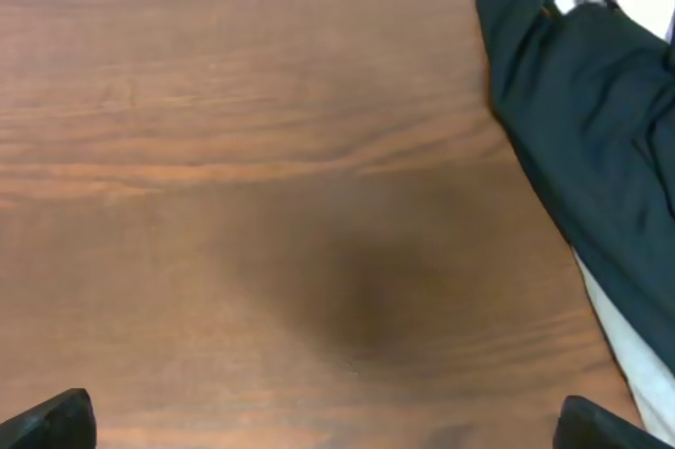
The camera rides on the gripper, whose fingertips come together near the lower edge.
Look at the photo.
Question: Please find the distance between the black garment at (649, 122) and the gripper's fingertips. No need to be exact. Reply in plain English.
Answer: The straight-line distance between the gripper tips and the black garment at (649, 122) is 34 centimeters.

